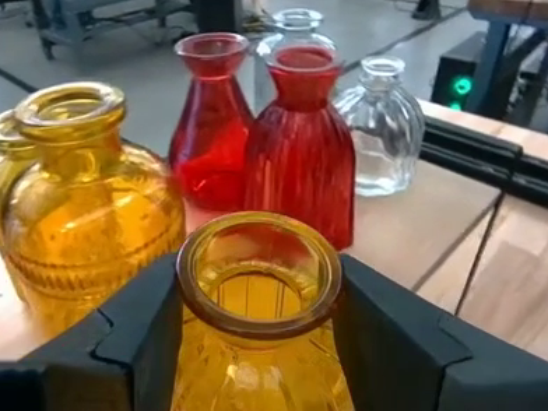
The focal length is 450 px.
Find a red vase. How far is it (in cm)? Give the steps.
Position in the image: (207, 151)
Opposite edges: (207, 208), (216, 34)
Size in pixels = √((216 - 207)² + (208 - 34)²) = 174 px
True size ≈ 10.6 cm
Depth = focal length × true size / size in pixels = 450 × 10.6 / 174 = 27.4 cm
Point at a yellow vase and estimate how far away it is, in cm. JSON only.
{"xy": [101, 192], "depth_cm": 14.4}
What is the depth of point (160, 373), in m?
0.079
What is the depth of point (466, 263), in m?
0.451
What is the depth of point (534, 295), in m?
0.413
